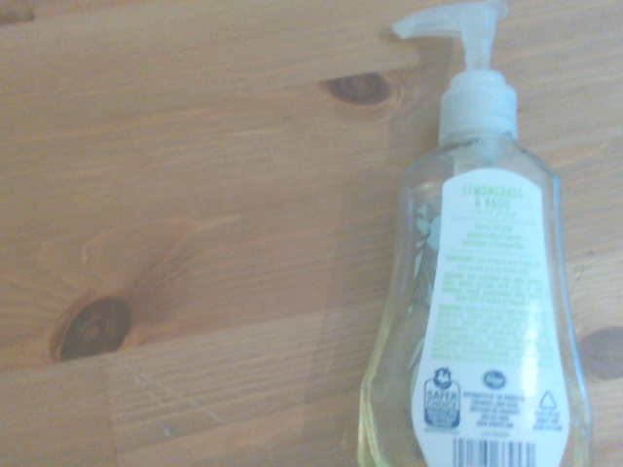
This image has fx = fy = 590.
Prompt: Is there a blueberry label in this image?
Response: no

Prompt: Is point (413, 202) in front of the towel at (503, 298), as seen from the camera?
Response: I can't spot any towel.

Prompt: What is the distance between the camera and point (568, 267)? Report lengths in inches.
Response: about 9.1 inches

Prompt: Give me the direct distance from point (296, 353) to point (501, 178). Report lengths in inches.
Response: about 3.8 inches

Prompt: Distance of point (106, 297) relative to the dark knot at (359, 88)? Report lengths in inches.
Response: about 5.1 inches

